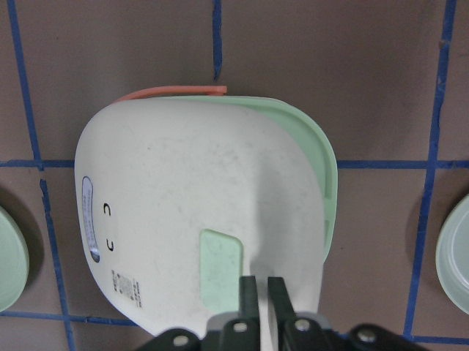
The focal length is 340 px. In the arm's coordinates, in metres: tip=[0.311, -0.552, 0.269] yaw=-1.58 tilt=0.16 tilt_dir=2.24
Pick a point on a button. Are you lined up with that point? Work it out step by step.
Button: at (220, 267)
Spot straight below the gripper: (263, 278)
Error right in the picture ≈ -0.025 m
Error up in the picture ≈ 0.000 m
Picture right, in the arm's axes = (cos(yaw), sin(yaw)) = (cos(-1.58), sin(-1.58)) = (-0.009, -1.000)
Picture up, in the arm's axes = (-sin(yaw), cos(yaw)) = (1.000, -0.009)
Move = error right × picture right + error up × picture up = -0.025 × (-0.009, -1.000) + 0.000 × (1.000, -0.009) = (0.000, 0.025) m
Target = tip + move = (0.311, -0.552) + (0.000, 0.025) = (0.311, -0.527) m
Length of the move = √(0.000² + 0.025²) = 0.025 m
Lined up (within 0.02 m)? 0.025 ≥ 0.02, so no
